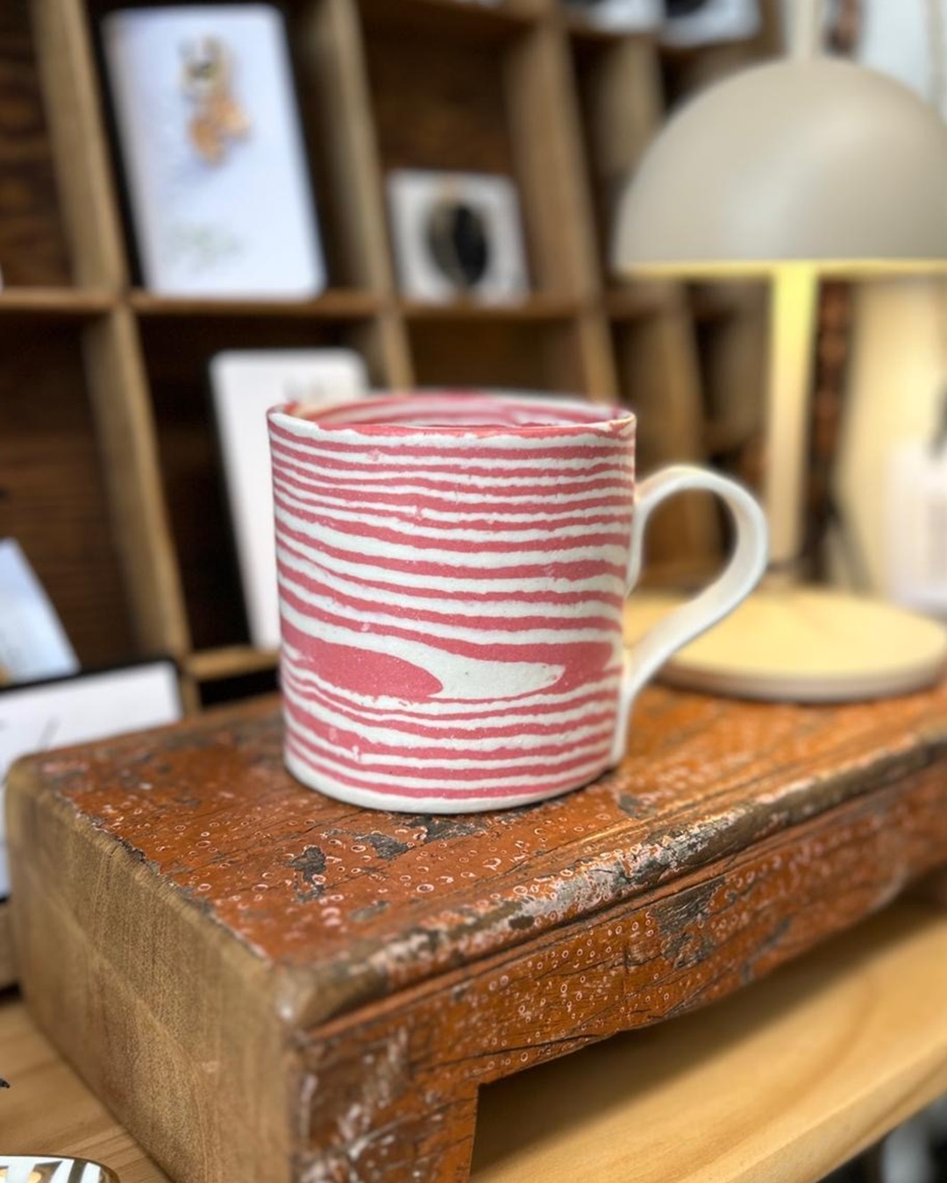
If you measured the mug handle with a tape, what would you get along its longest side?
Approximately 7.6 cm.
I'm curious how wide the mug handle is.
Approximately 3.1 cm.
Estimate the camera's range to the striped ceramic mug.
Approximately 39.2 cm.
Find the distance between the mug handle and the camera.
Approximately 43.3 cm.
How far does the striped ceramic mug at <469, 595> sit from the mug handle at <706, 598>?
Approximately 7.3 cm.
